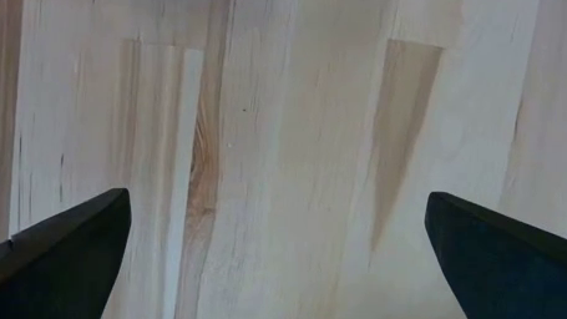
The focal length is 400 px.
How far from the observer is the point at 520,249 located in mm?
80

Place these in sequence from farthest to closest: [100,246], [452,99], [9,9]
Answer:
[452,99], [9,9], [100,246]

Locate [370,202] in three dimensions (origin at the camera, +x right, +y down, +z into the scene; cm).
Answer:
(4.7, 2.3, 22.8)

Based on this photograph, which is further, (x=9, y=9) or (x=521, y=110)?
(x=521, y=110)

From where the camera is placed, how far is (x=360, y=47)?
21.2 cm

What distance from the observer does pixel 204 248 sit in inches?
8.46

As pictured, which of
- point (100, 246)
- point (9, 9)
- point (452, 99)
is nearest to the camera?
point (100, 246)

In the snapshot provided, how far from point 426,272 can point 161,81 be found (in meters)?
0.182

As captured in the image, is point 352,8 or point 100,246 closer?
point 100,246

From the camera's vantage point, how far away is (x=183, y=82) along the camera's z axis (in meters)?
0.198

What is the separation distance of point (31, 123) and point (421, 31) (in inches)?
8.08

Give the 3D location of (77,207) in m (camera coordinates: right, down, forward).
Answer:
(-0.047, 0.011, 0.088)

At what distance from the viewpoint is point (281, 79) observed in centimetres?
20.7

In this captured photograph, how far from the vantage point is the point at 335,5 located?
20.6 cm

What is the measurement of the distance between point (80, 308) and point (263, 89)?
0.147 metres

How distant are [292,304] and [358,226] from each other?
0.057 meters

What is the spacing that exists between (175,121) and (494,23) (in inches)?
7.04

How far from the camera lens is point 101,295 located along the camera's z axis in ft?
0.289

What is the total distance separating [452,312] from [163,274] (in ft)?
0.557

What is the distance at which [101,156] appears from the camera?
0.645ft

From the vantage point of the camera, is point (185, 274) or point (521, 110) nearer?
point (185, 274)

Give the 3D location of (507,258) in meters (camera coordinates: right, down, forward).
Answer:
(0.044, 0.019, 0.084)

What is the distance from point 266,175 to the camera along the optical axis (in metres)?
0.214
